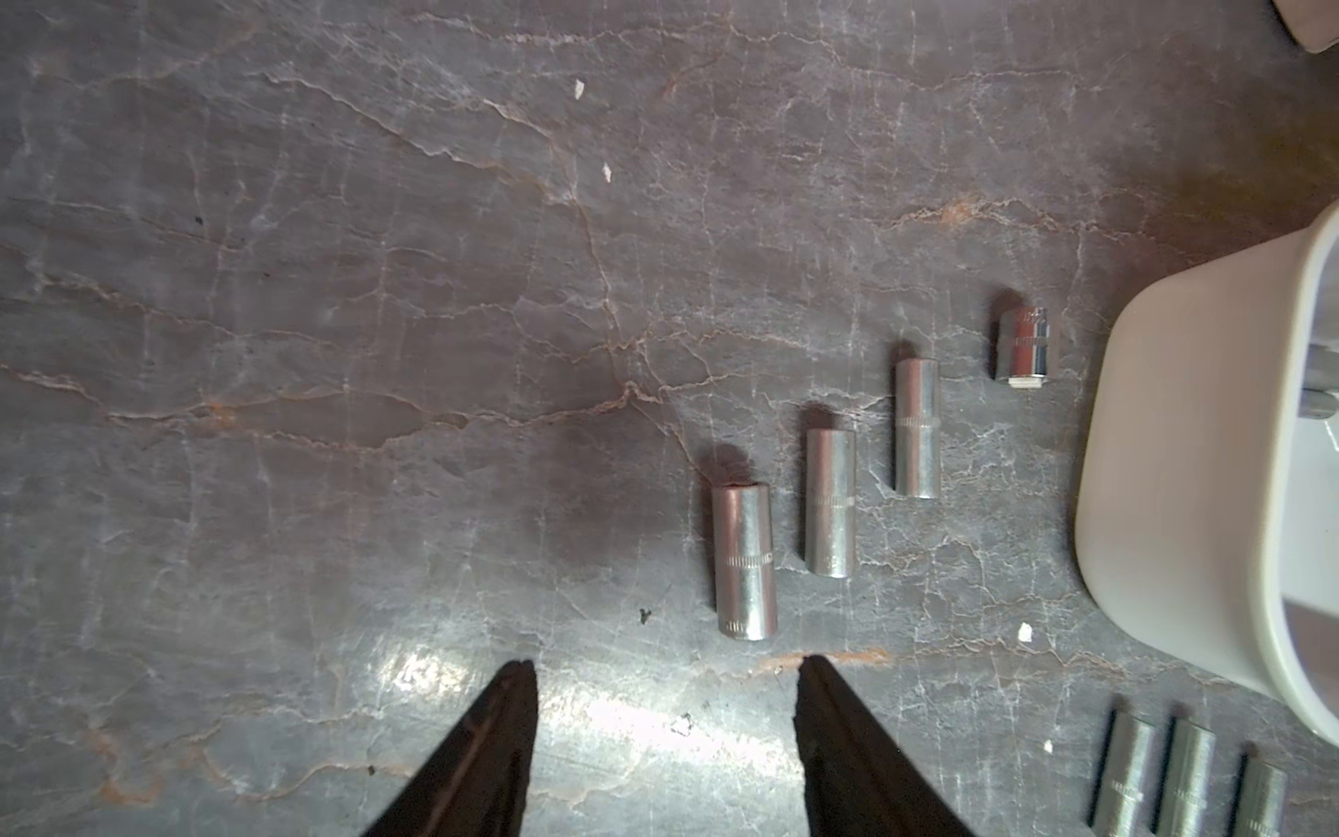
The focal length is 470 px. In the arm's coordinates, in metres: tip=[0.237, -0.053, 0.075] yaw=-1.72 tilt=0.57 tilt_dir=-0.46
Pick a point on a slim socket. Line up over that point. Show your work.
Slim socket: pixel (830, 480)
Spot straight below the gripper: (626, 587)
Gap right in the image ≈ 0.070 m
Gap up in the image ≈ 0.034 m
Image right, in the arm's axes = (cos(yaw), sin(yaw)) = (cos(-1.72), sin(-1.72)) = (-0.149, -0.989)
Image up, in the arm's axes = (-sin(yaw), cos(yaw)) = (0.989, -0.149)
Move = gap right × image right + gap up × image up = 0.070 × (-0.149, -0.989) + 0.034 × (0.989, -0.149) = (0.023, -0.074) m
Target = tip + move = (0.237, -0.053) + (0.023, -0.074) = (0.260, -0.127) m
Length of the move = √(0.023² + (-0.074)²) = 0.077 m
Already lined up (within 0.02 m)? 0.077 ≥ 0.02, so no
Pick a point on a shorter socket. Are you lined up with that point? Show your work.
Shorter socket: pixel (1132, 734)
Spot straight below the gripper: (626, 587)
Gap right in the image ≈ 0.204 m
Gap up in the image ≈ -0.062 m
Image right, in the arm's axes = (cos(yaw), sin(yaw)) = (cos(-1.72), sin(-1.72)) = (-0.149, -0.989)
Image up, in the arm's axes = (-sin(yaw), cos(yaw)) = (0.989, -0.149)
Move = gap right × image right + gap up × image up = 0.204 × (-0.149, -0.989) + (-0.062) × (0.989, -0.149) = (-0.092, -0.193) m
Target = tip + move = (0.237, -0.053) + (-0.092, -0.193) = (0.145, -0.246) m
Length of the move = √((-0.092)² + (-0.193)²) = 0.214 m
Lined up (within 0.02 m)? 0.214 ≥ 0.02, so no
